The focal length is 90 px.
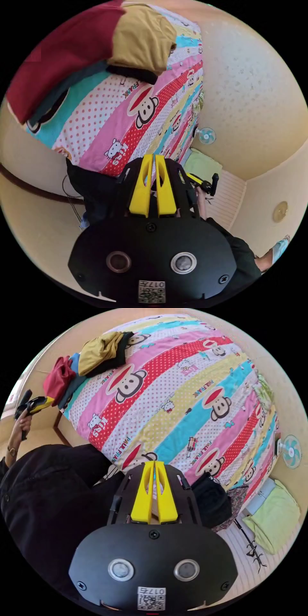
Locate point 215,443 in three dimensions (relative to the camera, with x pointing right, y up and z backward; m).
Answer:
(0.322, 0.121, -0.409)

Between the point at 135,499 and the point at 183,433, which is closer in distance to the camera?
the point at 135,499

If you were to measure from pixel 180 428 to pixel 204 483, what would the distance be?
0.30 metres

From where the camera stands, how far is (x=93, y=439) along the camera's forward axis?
371 mm

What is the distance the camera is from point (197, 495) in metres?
0.44

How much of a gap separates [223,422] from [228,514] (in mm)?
599

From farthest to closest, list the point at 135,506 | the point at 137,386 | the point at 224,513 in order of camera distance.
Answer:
the point at 224,513 → the point at 137,386 → the point at 135,506

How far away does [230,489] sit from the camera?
1.719ft

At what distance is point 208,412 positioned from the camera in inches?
13.79

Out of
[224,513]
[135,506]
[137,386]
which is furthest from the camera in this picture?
[224,513]

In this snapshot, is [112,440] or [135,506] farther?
[112,440]

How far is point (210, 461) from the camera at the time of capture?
0.44 meters

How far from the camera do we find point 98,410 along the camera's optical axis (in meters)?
0.33

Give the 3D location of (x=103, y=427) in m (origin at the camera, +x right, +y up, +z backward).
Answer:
(-0.238, 0.178, -0.354)

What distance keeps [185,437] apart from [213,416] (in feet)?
0.65

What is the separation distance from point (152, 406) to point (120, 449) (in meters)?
0.24

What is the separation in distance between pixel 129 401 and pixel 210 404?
1.265 feet

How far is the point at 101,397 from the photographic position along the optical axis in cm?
31.3

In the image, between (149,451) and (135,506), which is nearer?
(135,506)

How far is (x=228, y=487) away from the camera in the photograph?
0.52m

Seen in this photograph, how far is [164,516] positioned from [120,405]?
0.43 metres

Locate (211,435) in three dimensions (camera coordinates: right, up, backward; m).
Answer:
(0.290, 0.157, -0.394)

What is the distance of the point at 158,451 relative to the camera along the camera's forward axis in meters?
0.41
